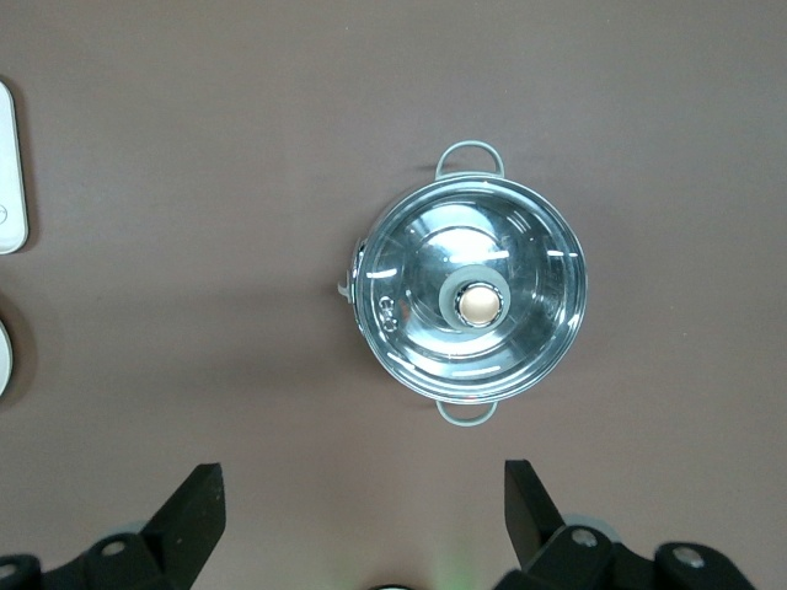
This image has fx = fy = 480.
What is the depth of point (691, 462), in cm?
67.0
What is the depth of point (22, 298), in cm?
62.7
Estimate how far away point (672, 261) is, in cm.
62.0
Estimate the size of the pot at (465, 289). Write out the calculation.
True span ≈ 24.2 cm
Edges: (388, 370), (552, 206)
Apparent span = √((552 − 388)² + (370 − 206)²) = 232 px
